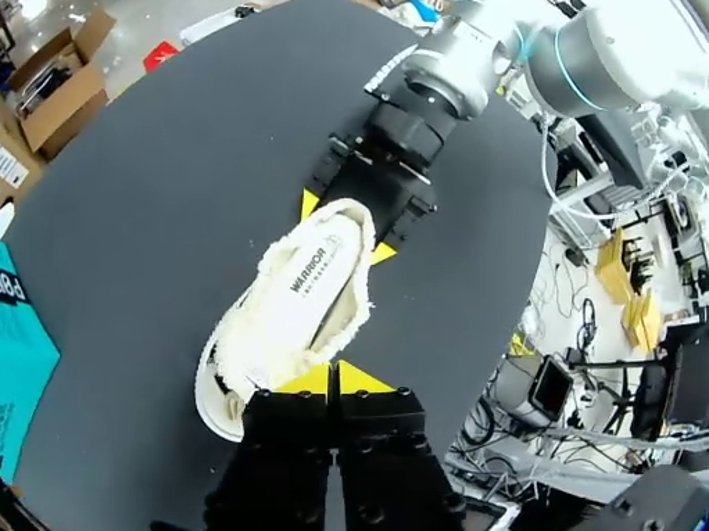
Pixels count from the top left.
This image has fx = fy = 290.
Looking at point (335, 125) and point (104, 219), the one further back is point (335, 125).
In the real scene, point (365, 54) and point (104, 219) are separated by 0.48 m, point to point.
Relative to the camera, point (289, 168) sits at a depth of 0.33 m.
Along the camera's viewing axis, point (283, 22) is 0.40 m out.
From the lens, point (365, 54) is about 0.42 m away.
Of point (211, 409) and point (314, 21), the camera is closer to point (211, 409).
